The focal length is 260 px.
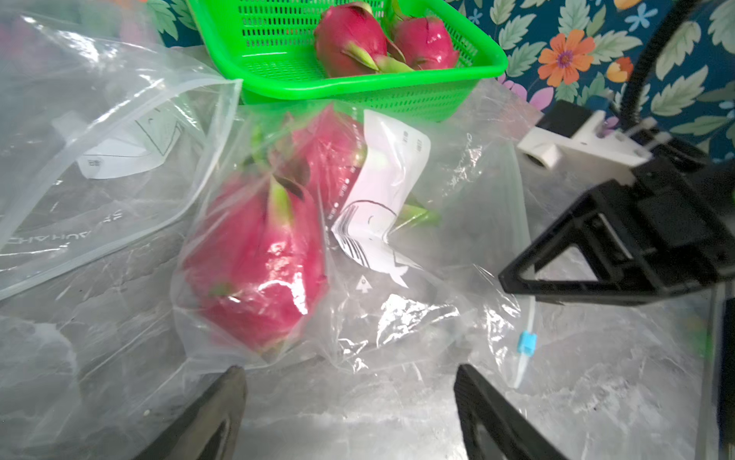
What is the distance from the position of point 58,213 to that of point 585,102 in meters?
0.809

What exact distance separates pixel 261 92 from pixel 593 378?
387 mm

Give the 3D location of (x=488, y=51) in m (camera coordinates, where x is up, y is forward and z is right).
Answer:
(0.239, 0.376, 0.172)

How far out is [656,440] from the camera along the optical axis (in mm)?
236

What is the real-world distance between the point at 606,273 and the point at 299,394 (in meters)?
0.208

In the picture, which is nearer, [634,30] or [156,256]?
[156,256]

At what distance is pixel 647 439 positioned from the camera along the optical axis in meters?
0.235

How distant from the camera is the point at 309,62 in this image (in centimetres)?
42.4

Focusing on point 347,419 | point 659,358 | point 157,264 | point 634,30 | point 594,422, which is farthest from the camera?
point 634,30

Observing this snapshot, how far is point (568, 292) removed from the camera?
6.60 inches

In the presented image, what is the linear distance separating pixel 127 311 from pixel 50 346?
43mm

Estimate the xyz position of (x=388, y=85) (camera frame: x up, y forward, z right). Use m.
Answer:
(0.139, 0.267, 0.020)

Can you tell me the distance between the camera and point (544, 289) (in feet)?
0.582

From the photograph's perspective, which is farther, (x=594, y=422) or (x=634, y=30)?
(x=634, y=30)

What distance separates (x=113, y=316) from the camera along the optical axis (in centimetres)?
17.9

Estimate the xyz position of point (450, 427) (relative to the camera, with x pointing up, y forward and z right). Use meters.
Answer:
(-0.141, 0.199, 0.063)

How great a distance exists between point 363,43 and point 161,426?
0.408m

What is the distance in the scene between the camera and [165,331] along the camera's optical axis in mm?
183

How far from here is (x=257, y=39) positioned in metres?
0.383

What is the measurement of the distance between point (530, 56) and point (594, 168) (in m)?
0.536

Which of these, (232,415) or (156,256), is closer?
(232,415)

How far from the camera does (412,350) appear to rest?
0.729 ft

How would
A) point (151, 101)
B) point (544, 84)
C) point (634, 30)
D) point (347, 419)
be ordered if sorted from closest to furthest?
point (151, 101), point (347, 419), point (634, 30), point (544, 84)
